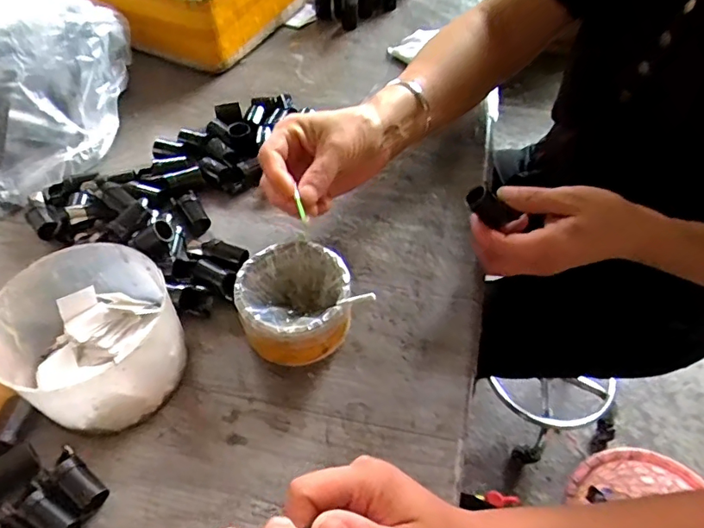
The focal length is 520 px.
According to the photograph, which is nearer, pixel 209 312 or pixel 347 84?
pixel 209 312

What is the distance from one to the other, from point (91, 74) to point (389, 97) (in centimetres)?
30.2

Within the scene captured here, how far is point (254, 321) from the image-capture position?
37.1 centimetres

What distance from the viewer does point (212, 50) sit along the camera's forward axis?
61.7 cm

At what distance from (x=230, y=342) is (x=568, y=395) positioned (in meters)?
0.98

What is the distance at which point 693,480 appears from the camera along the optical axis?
2.736ft

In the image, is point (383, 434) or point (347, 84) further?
point (347, 84)

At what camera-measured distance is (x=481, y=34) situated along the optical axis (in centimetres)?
51.2

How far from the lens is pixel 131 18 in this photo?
0.60 meters

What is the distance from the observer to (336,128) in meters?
0.42

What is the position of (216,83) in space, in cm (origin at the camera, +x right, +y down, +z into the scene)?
(-16.8, -22.3, 64.0)

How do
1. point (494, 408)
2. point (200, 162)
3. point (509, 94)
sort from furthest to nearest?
point (509, 94) → point (494, 408) → point (200, 162)

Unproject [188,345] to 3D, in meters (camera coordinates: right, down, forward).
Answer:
(-0.130, 0.065, 0.412)

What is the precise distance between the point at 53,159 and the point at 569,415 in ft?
3.75

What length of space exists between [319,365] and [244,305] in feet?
0.25

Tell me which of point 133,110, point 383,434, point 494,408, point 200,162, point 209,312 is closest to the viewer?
point 383,434

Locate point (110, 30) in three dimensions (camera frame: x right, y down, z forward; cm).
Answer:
(-25.2, -24.4, 54.2)

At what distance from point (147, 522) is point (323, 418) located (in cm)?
13.2

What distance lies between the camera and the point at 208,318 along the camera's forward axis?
426 mm

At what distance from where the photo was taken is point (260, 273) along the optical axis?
0.41 m

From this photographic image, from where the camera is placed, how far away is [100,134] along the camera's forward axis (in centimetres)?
54.5

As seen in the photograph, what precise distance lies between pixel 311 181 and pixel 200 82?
32.9 cm

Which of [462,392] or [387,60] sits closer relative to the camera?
[462,392]
